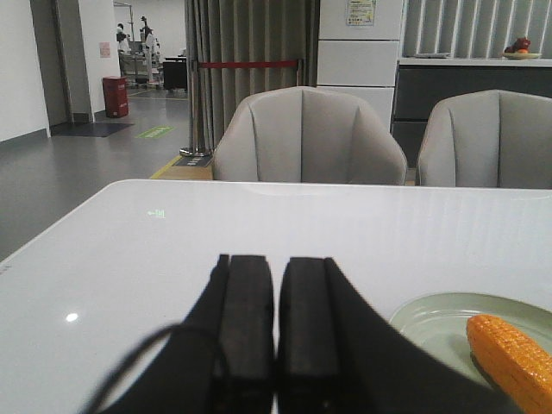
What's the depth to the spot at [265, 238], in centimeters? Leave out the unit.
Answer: 62.2
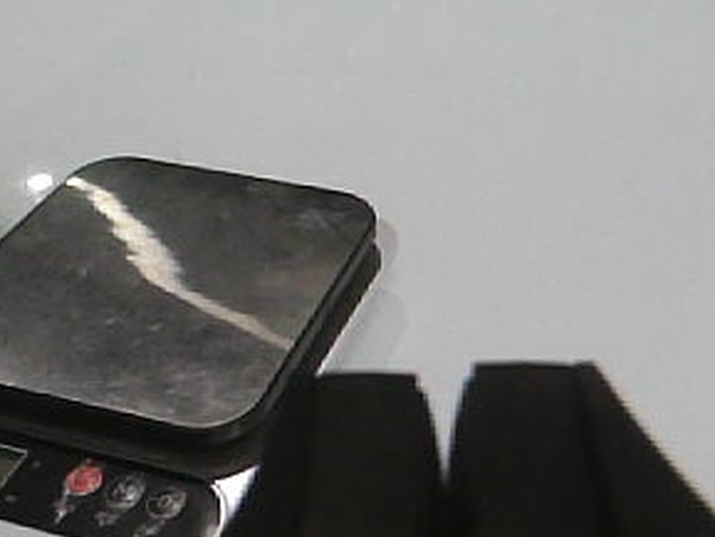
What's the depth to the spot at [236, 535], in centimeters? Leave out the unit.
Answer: 9.5
